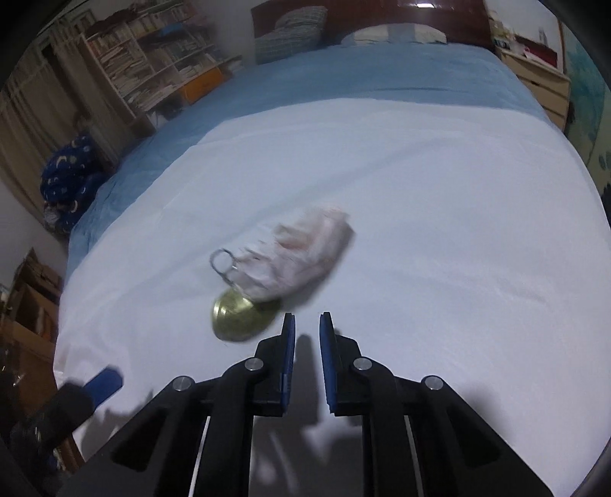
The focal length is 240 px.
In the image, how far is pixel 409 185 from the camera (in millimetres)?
199

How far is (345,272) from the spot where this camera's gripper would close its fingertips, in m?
0.054

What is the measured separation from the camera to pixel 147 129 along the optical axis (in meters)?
1.547

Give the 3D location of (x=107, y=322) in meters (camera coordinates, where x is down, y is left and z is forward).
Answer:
(0.082, 0.276, 0.236)

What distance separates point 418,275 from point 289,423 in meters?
0.126

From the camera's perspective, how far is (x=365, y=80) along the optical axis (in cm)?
44.8

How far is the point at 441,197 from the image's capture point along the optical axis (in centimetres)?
17.8

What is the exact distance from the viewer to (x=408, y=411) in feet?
0.211

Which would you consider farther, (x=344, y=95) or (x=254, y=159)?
(x=344, y=95)

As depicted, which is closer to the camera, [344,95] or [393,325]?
[393,325]

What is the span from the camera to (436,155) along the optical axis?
0.210 m

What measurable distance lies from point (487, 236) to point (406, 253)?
72mm

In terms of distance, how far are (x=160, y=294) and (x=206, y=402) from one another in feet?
0.671

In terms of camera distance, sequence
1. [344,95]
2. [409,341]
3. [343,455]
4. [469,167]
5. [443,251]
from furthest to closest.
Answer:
1. [344,95]
2. [469,167]
3. [443,251]
4. [409,341]
5. [343,455]

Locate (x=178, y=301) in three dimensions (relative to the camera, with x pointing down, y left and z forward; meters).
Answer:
(0.038, 0.125, 0.208)

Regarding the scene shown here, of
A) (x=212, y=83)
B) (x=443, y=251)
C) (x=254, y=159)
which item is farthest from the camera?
(x=212, y=83)

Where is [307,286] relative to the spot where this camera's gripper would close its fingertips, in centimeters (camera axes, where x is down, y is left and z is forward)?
(-2.0, -0.1, 3.8)

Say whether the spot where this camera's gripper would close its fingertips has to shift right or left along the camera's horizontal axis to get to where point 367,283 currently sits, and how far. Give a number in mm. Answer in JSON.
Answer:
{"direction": "right", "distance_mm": 41}

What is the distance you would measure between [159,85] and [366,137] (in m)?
2.465

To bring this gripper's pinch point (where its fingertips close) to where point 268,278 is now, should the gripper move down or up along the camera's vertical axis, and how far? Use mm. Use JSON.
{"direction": "up", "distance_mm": 27}

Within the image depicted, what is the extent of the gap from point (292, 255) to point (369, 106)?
0.349m

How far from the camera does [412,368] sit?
0.370 ft

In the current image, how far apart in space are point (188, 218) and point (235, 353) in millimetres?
227

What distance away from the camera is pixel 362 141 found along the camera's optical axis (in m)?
0.269

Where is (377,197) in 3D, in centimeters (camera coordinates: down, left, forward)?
(-6.1, -6.7, 20.3)

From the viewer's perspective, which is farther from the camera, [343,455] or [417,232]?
[417,232]

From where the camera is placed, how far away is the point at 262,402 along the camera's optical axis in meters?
0.066
